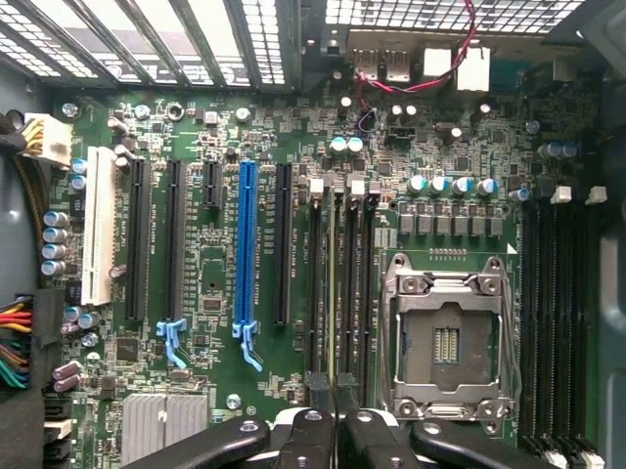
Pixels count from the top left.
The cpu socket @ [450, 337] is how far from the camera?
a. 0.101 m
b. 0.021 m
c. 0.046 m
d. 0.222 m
d

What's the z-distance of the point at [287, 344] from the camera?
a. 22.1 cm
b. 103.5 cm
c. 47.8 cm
a

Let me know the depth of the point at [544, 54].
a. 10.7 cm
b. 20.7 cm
b

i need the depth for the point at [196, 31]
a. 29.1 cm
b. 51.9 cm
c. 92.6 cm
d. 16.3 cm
d

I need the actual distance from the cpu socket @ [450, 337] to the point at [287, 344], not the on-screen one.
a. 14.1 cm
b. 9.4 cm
b

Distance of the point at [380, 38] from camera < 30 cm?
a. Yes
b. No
a

